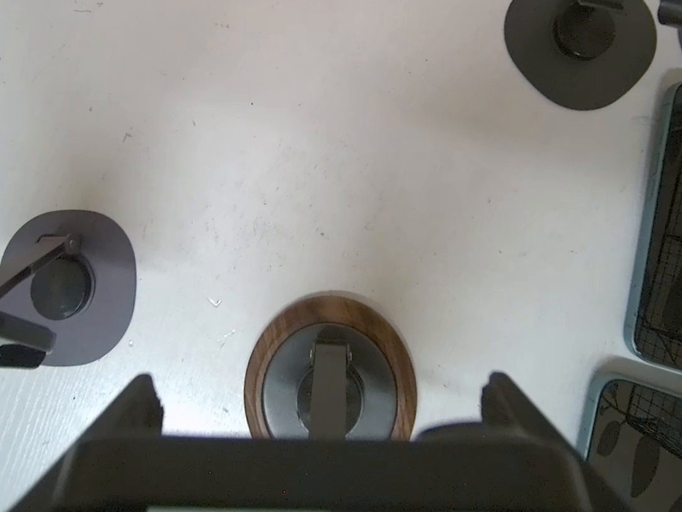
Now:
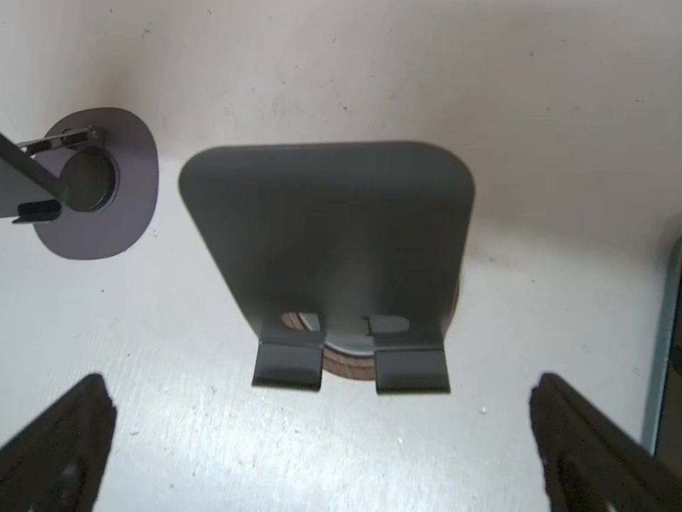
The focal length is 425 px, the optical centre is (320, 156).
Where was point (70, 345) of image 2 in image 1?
[37, 452]
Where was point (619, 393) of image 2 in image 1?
hidden
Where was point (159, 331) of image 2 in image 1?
hidden
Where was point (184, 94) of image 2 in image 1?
[166, 205]
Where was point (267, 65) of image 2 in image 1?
[249, 185]
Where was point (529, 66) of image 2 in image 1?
[486, 212]
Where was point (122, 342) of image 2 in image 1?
hidden
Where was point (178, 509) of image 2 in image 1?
out of view
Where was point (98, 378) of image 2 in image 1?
on the gripper
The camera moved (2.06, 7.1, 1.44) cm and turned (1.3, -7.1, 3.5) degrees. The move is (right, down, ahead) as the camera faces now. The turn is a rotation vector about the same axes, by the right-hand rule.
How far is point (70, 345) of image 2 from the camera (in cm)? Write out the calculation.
In image 1: (37, 452)
Lens distortion: small, but non-square pixels can throw off triangulation
Estimated depth ≈ 23.6 cm
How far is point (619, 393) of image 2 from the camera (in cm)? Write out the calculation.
In image 1: hidden, so can't triangulate
Estimated depth ≈ 18.7 cm
